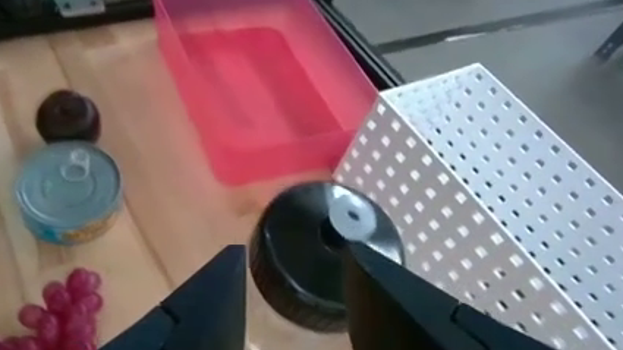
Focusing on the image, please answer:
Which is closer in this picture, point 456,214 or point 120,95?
point 456,214

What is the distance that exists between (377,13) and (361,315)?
2.54 m

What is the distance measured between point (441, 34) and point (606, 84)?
0.93 m

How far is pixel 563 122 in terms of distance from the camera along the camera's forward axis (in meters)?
2.36

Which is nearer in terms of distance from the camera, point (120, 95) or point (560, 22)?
point (120, 95)

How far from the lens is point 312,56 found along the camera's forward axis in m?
0.60

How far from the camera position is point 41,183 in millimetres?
360

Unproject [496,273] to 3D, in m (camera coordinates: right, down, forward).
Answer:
(0.139, 0.075, 0.379)

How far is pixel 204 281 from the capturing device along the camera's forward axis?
0.268 ft

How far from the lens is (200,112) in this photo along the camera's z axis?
455 millimetres

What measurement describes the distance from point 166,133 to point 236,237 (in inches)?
5.35

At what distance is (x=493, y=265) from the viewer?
1.241 feet

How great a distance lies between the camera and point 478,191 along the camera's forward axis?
1.770 feet

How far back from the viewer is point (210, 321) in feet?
0.22

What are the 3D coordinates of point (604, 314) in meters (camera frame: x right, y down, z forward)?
(0.270, 0.130, 0.469)

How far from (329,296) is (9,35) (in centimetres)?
48.9

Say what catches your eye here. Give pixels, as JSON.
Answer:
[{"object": "clear bottle", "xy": [308, 268]}]

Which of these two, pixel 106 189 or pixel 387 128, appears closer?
pixel 106 189
